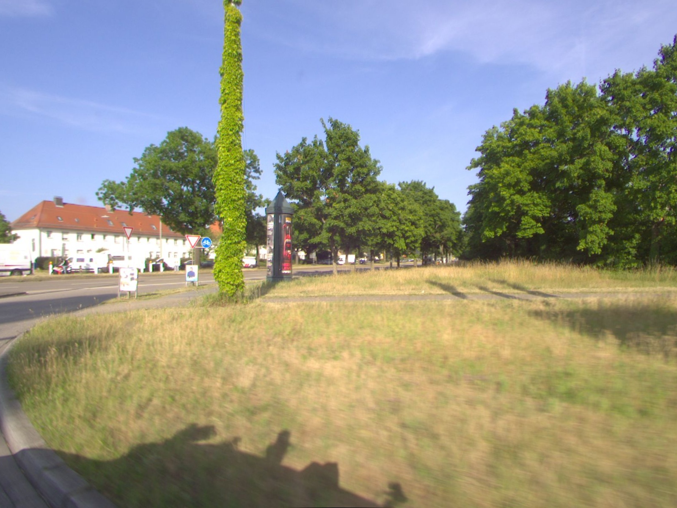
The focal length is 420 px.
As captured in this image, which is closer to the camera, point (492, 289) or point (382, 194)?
point (492, 289)

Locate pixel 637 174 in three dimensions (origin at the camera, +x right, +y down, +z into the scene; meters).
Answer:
(16.87, -4.30, 23.54)

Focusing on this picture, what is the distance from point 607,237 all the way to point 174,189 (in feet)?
109

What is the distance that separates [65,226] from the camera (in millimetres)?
70292

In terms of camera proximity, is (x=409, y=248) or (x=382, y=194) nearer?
(x=382, y=194)

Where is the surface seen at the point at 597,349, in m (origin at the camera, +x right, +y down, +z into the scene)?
(4.11, 1.45, 6.58)

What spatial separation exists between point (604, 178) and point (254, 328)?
1160 inches

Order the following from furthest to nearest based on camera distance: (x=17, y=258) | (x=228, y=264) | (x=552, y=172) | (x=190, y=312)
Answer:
1. (x=17, y=258)
2. (x=552, y=172)
3. (x=228, y=264)
4. (x=190, y=312)

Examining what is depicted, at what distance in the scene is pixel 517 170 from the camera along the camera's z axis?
29.8 m

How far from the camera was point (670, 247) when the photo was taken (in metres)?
24.1

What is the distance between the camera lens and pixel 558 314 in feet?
33.9

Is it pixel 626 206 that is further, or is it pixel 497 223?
pixel 497 223

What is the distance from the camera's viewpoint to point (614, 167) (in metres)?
25.5

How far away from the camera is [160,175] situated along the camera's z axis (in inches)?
1485

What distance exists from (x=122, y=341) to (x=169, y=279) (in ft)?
92.4

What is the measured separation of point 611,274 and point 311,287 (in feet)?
64.4

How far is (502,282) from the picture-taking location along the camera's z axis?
68.8 feet

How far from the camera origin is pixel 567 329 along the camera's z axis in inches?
328

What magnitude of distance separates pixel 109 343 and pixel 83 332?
1.23 m

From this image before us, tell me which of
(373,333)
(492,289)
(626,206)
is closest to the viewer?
(373,333)

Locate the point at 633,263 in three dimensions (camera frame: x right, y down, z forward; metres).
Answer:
(17.91, 0.53, 25.24)

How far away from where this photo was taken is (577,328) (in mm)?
8399

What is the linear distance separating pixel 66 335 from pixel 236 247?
571 cm
